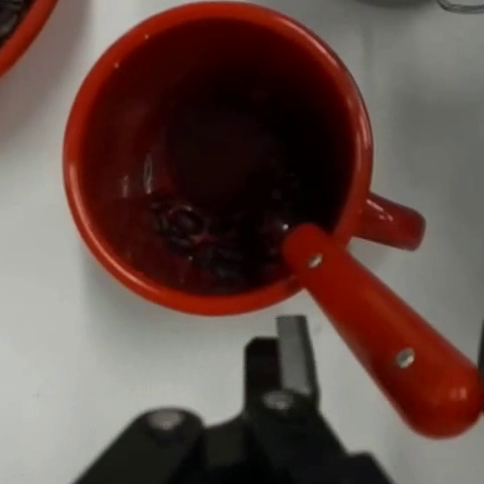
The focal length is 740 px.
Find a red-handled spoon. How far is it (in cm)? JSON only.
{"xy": [426, 377], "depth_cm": 14.5}
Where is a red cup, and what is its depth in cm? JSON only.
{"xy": [211, 43], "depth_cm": 23.6}
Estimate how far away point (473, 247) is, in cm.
29.2
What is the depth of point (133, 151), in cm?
27.5
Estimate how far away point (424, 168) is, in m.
0.292
